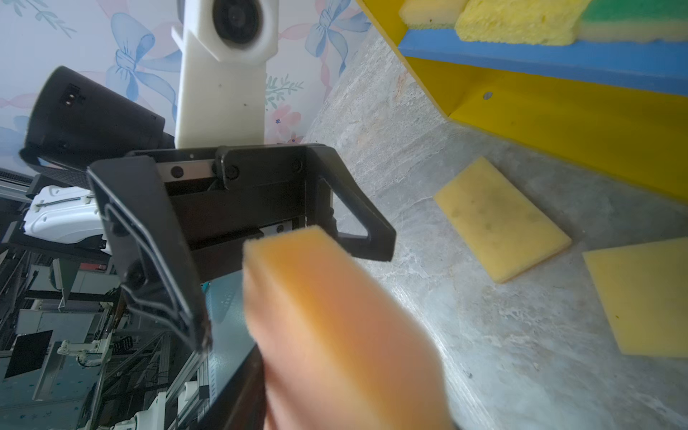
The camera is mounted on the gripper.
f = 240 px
Please estimate the fingertips' distance from the yellow sponge at (x=507, y=21). Round it. Spell it out. Twenty-one centimetres.
What three-part shift, in the hand's frame, reaches the green sponge at (x=612, y=20)? Round it. Spell it out. Right by fourteen centimetres, up by eleven centimetres and forward by eight centimetres.
